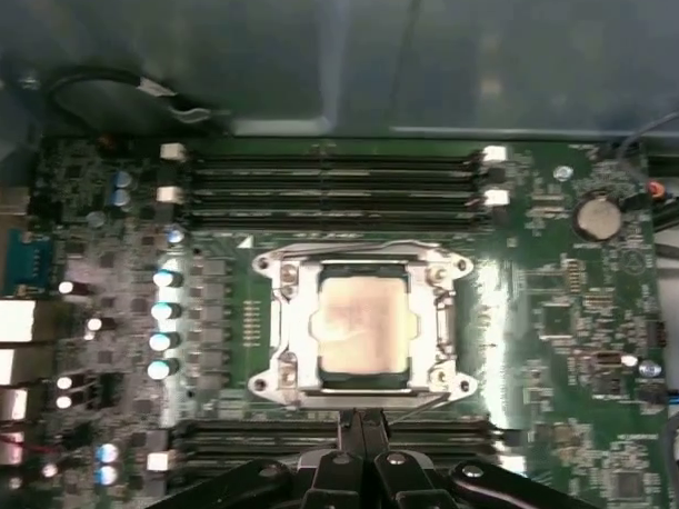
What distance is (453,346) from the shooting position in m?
0.202

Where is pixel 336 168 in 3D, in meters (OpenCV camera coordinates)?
(-0.002, -0.042, 0.214)

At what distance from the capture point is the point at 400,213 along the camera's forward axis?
0.213 meters

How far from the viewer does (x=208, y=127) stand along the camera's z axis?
0.212m

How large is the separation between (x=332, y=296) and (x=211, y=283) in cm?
5.6

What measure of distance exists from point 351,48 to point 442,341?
0.422 feet

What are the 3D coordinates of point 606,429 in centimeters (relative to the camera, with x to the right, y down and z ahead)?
(12.3, 8.1, 20.3)

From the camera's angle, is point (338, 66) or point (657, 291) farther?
point (657, 291)

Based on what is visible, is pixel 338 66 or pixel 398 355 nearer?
pixel 338 66

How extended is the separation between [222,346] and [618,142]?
21.7 cm

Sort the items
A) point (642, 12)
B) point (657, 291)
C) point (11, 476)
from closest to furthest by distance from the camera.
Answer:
point (642, 12), point (11, 476), point (657, 291)

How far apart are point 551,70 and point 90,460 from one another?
0.826ft

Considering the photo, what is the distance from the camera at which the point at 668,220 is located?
22.6 cm

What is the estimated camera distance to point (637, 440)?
20.3cm

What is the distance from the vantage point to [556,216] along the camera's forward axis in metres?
0.216

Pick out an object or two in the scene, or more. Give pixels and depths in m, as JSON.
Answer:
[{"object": "processor socket", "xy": [277, 331], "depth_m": 0.201}, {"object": "round coin battery", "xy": [598, 217], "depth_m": 0.210}, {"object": "cpu", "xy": [365, 322], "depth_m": 0.199}]

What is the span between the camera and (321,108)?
7.67 inches

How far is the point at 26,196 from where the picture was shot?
0.185 m
